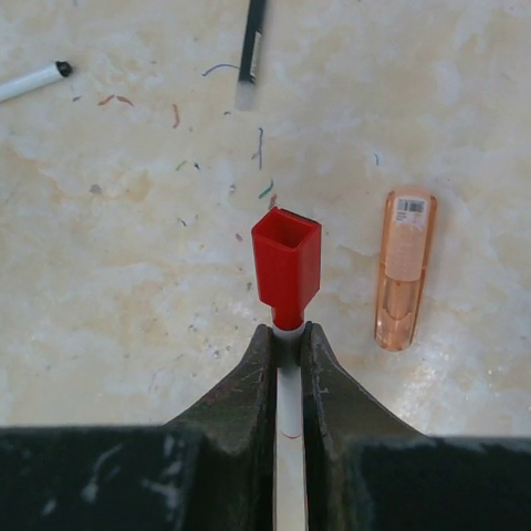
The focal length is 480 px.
Q1. What's your best estimate of how long the orange highlighter at (412, 201) is? No need to be exact.
A1. 9 cm.

Q2. In this picture, how far from the camera is the orange highlighter at (412, 201)? No need to be exact.
A2. 25 cm.

Q3. How far off is the red cap at (284, 232) from whoever took this picture? No need to be exact.
A3. 11 cm.

